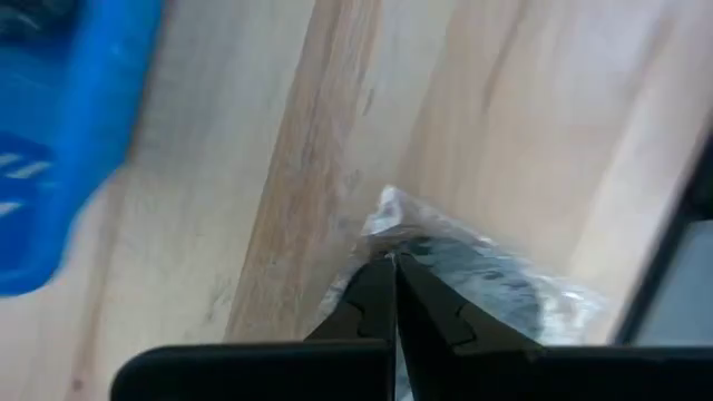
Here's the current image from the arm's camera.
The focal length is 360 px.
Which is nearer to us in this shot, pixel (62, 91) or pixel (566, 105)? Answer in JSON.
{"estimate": "pixel (62, 91)"}
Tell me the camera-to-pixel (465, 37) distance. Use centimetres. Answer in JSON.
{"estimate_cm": 13.2}
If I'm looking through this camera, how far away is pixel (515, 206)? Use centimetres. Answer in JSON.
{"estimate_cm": 15.2}
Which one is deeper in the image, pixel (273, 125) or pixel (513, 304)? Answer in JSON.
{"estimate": "pixel (513, 304)"}
